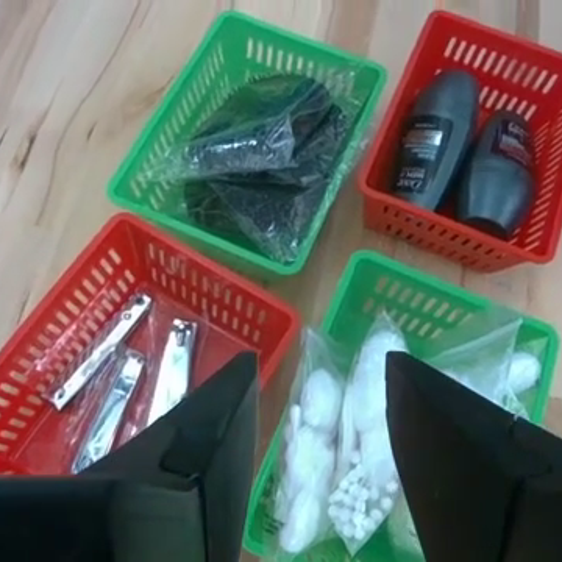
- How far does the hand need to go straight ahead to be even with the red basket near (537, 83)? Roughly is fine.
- about 11 in
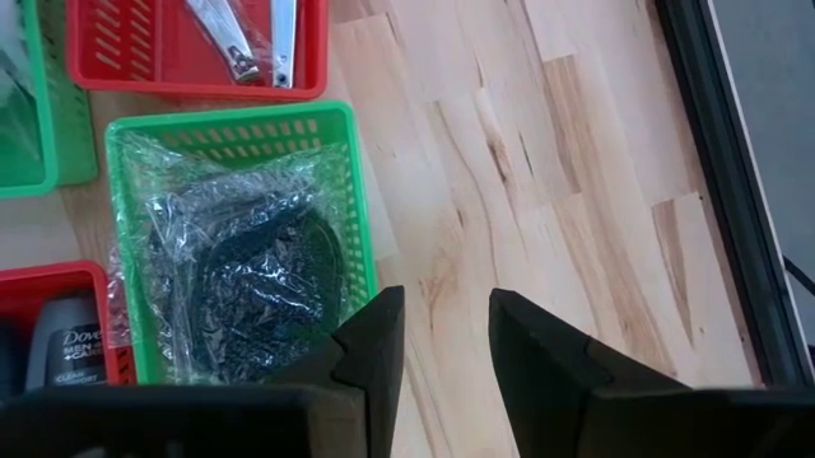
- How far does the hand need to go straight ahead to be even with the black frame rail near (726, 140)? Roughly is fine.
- about 8 in
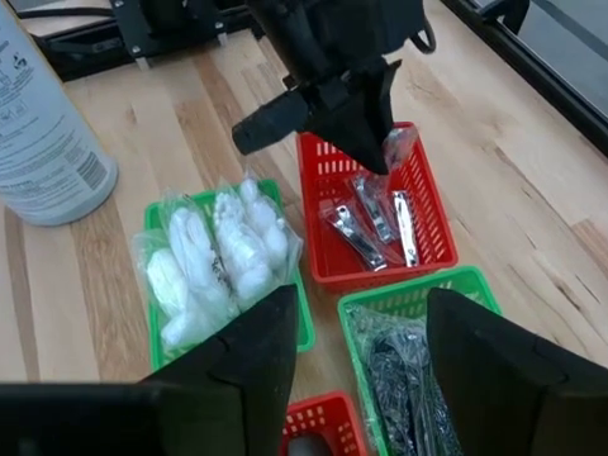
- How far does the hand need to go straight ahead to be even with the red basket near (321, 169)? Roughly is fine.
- about 12 in
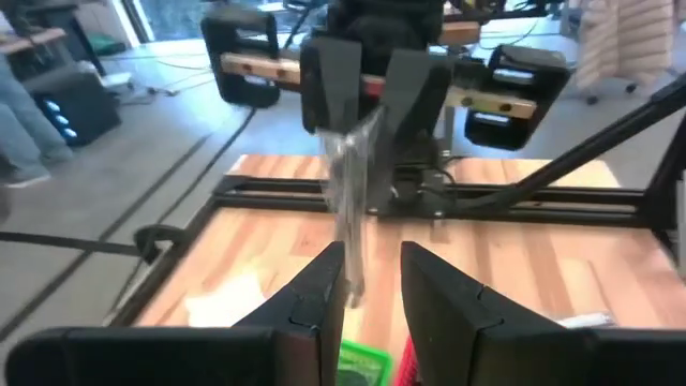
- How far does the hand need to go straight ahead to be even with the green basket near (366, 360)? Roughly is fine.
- about 7 in
